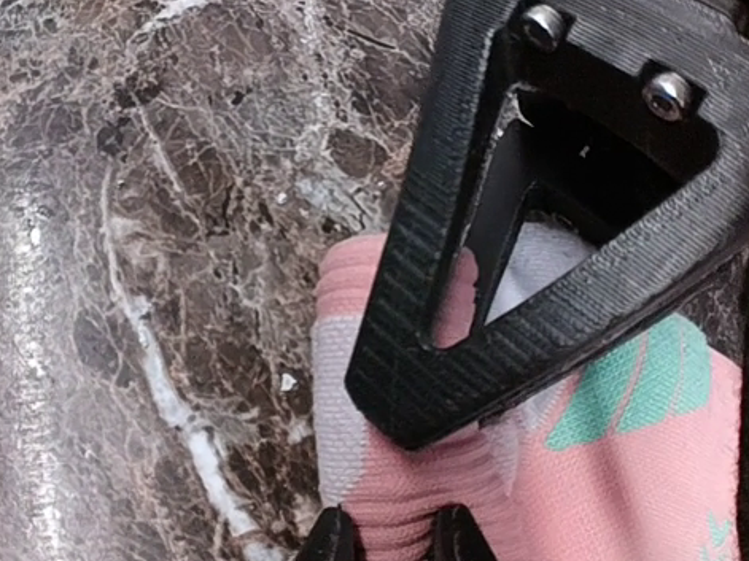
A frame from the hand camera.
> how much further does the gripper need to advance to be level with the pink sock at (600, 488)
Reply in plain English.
Ignoring sideways offset, the pink sock at (600, 488) is ahead of the fingertips along the approach axis by 0.019 meters.
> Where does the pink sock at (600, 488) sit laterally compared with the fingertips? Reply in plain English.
The left/right displacement of the pink sock at (600, 488) relative to the tool tip is 0.049 meters to the right.
